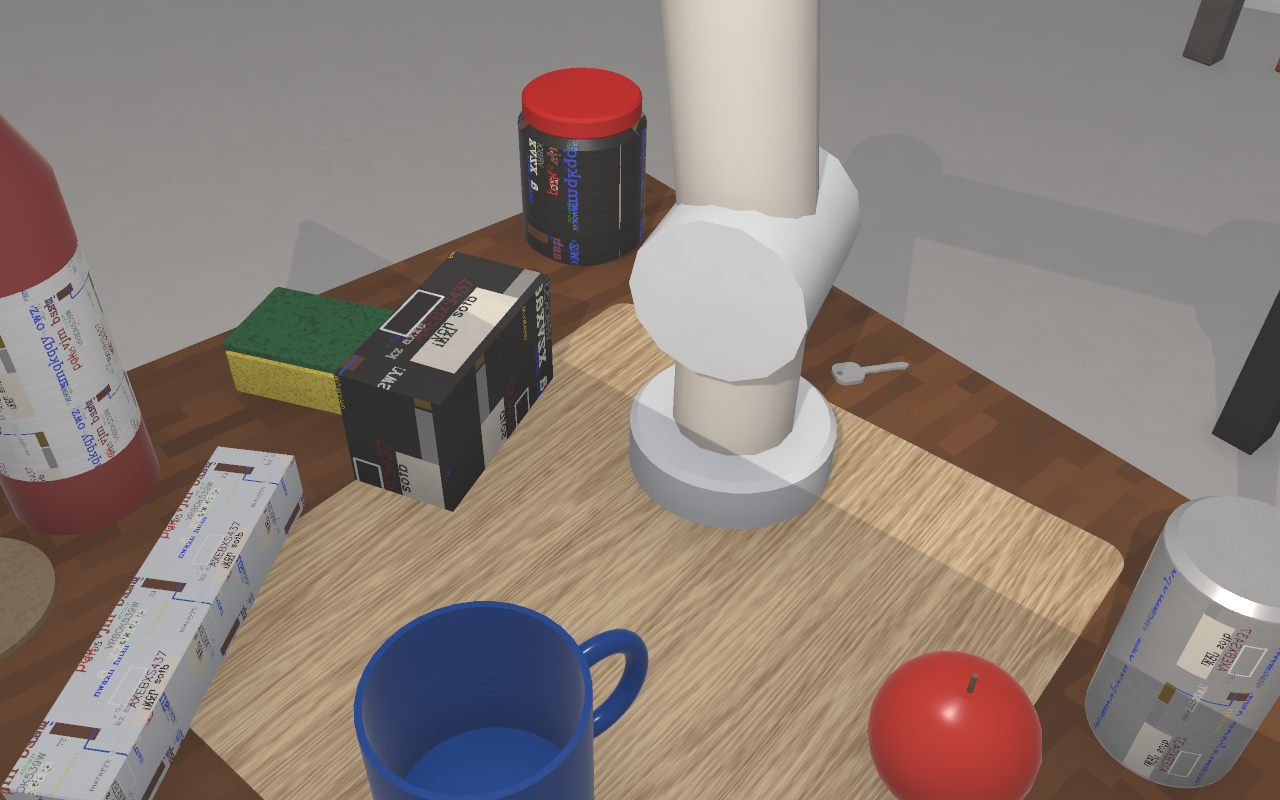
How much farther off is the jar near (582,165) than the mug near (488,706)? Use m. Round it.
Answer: About 0.24 m
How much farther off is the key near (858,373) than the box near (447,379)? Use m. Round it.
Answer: About 0.13 m
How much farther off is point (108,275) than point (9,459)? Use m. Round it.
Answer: About 1.43 m
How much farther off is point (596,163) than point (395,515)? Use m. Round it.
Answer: About 0.13 m
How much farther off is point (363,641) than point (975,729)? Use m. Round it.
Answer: About 0.10 m
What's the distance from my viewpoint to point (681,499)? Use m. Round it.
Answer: About 0.59 m
